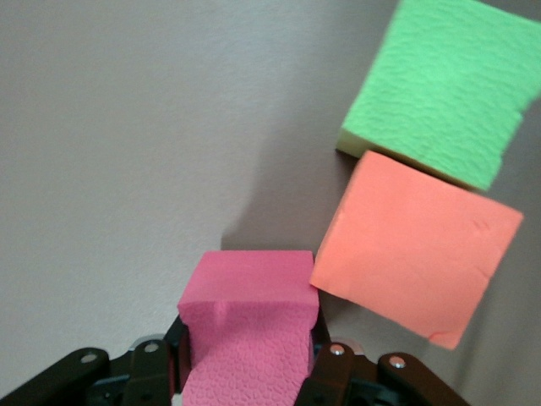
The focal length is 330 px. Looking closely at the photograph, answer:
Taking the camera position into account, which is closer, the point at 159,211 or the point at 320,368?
the point at 320,368

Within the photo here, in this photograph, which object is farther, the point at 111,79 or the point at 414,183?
the point at 111,79

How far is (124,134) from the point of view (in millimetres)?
195

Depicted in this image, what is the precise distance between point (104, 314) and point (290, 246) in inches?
5.06

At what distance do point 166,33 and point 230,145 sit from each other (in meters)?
0.073

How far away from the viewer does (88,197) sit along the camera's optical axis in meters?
0.202

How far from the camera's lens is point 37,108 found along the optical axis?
19.9 centimetres

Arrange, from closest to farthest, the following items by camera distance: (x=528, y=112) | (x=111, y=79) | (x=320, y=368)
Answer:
(x=320, y=368) < (x=528, y=112) < (x=111, y=79)

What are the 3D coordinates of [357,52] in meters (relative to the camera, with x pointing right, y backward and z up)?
(0.046, -0.177, 0.084)

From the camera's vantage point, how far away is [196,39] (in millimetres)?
184

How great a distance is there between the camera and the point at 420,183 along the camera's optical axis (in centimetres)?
12.4

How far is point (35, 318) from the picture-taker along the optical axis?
21.5cm

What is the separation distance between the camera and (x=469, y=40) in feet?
0.384

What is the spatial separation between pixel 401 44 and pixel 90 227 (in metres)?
0.196

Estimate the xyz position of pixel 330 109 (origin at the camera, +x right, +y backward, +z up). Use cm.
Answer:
(3.2, -18.2, 5.4)

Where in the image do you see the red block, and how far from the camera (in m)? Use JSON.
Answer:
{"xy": [249, 325], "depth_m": 0.127}

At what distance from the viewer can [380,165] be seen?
0.126m

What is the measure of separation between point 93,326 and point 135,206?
85 millimetres
